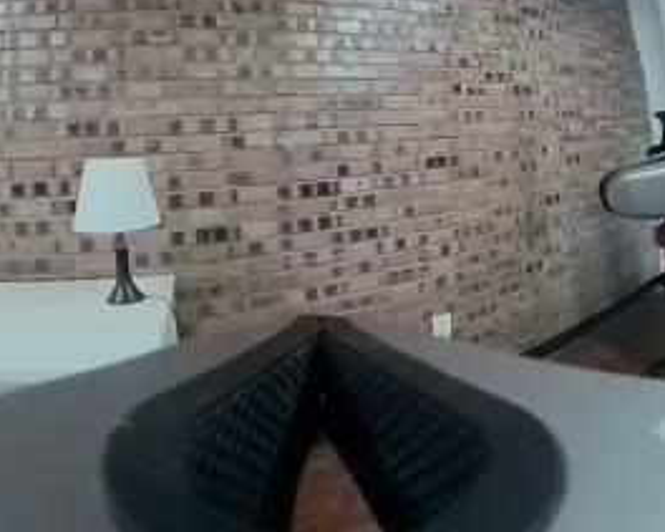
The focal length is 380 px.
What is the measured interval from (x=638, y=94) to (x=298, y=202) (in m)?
2.495

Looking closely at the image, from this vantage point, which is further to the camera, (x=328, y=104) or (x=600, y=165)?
(x=600, y=165)

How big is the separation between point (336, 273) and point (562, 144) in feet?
4.558

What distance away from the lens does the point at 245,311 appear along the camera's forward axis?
1.323m

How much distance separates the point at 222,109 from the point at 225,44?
0.233 m

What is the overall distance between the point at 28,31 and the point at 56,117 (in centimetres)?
31.6

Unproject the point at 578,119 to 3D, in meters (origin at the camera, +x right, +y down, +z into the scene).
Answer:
(1.375, -0.711, 1.795)

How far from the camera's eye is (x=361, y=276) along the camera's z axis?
145.5 cm

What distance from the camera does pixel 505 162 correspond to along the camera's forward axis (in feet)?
5.329

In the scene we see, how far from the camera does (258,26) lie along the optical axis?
111.4 centimetres

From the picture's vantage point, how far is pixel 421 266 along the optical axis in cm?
154.7

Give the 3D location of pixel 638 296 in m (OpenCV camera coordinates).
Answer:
(2.015, 0.338, 2.273)

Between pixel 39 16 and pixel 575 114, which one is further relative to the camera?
pixel 575 114

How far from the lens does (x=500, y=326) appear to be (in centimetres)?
178.0

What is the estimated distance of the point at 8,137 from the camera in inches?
36.38

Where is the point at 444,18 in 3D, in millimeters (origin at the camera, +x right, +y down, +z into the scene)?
(512, -1035, 1373)

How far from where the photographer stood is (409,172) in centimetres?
144.5

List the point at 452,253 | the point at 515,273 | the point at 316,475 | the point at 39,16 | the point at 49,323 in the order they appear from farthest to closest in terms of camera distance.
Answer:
the point at 515,273
the point at 452,253
the point at 316,475
the point at 39,16
the point at 49,323

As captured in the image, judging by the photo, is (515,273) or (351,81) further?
(515,273)

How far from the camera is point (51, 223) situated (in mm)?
1039

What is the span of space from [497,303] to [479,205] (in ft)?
1.544

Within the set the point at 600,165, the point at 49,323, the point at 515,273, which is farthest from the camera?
the point at 600,165

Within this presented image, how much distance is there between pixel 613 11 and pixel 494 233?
74.74 inches
